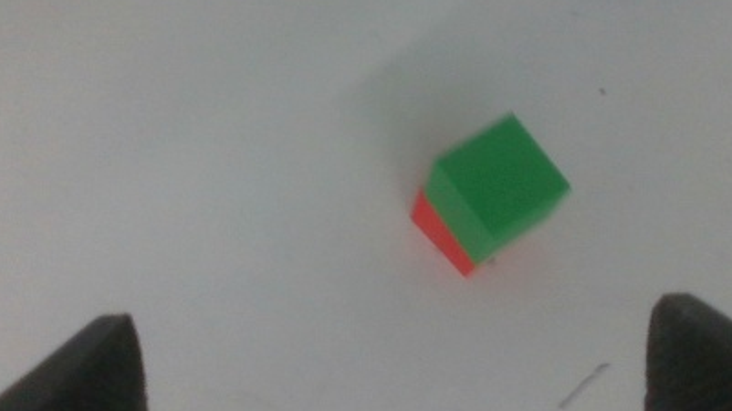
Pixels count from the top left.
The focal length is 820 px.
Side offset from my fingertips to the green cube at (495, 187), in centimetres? For the green cube at (495, 187): 5.6 cm to the right.
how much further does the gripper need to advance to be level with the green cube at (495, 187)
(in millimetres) Roughly 267 mm ahead of the tips.
